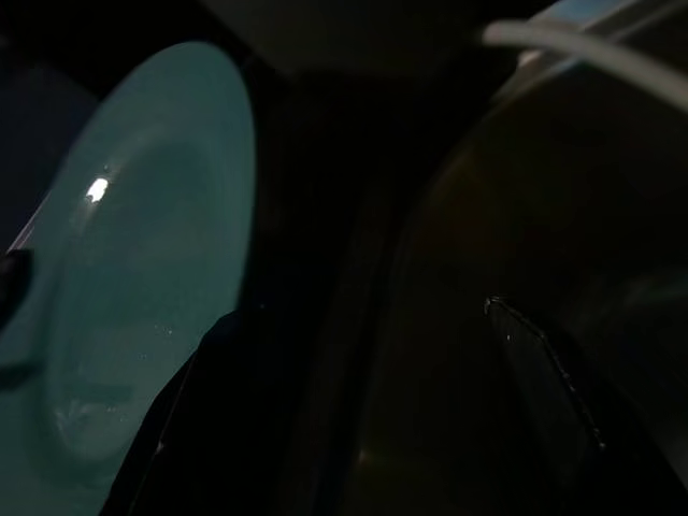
**How much distance separates the camera from the point at [588, 366]?
[A] 87 mm
[B] 138 mm
[C] 54 mm**
A

**How far is the point at [106, 257] from where the picture was taken?
[A] 51 mm
[B] 26 mm
[C] 188 mm
[D] 97 mm**
C

**Range to the point at [542, 425]?
[A] 73 mm
[B] 155 mm**
A

**What depth would a depth sensor at the camera report for the point at [546, 404]?
[A] 43 mm
[B] 75 mm
[C] 14 mm
[D] 25 mm**
B

**Which has the larger depth value, the point at [502, 309] or the point at [239, 323]?
[A] the point at [239, 323]
[B] the point at [502, 309]**
B

